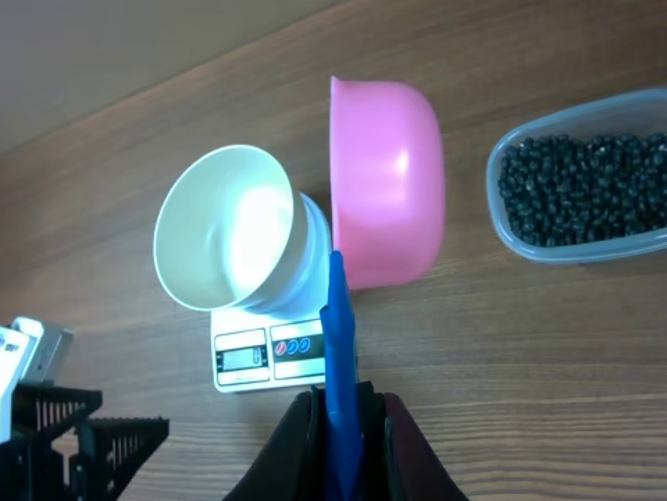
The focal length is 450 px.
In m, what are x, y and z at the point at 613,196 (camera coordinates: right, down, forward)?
(0.221, -0.042, 0.345)

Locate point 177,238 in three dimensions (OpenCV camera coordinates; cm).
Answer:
(-16.6, -1.3, 48.6)

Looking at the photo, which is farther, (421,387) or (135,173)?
(135,173)

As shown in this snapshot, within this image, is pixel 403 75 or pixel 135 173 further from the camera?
pixel 135 173

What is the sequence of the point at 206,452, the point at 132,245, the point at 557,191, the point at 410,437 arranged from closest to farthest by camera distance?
the point at 410,437 < the point at 557,191 < the point at 206,452 < the point at 132,245

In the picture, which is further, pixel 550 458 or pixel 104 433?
pixel 550 458

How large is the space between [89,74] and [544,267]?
69.2cm

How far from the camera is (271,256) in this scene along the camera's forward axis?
0.486m

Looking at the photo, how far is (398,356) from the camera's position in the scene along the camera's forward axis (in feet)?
1.416

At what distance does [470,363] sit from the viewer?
40.1cm

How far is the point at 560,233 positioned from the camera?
0.335 meters

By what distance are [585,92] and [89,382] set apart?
0.679 metres

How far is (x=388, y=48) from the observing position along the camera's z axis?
0.532 metres

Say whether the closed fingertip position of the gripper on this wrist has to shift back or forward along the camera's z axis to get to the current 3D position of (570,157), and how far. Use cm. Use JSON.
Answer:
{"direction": "forward", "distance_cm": 25.7}

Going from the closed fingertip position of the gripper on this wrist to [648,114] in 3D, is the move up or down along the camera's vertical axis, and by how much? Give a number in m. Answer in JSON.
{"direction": "up", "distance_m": 0.139}

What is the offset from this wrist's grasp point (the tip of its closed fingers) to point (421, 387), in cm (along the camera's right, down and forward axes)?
(7.9, 9.2, 32.0)

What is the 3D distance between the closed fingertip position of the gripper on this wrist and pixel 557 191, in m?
0.315

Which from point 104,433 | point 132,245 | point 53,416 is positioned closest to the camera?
point 104,433

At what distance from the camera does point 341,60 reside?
1.836 feet

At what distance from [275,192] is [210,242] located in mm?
98

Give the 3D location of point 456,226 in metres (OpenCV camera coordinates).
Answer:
(0.121, -0.024, 0.439)

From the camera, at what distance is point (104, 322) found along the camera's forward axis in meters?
0.626

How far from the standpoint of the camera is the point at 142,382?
0.567m

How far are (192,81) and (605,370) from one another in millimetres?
640

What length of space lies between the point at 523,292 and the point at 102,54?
25.61 inches

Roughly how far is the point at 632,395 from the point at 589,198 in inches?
6.21

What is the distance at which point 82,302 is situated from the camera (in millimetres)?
657
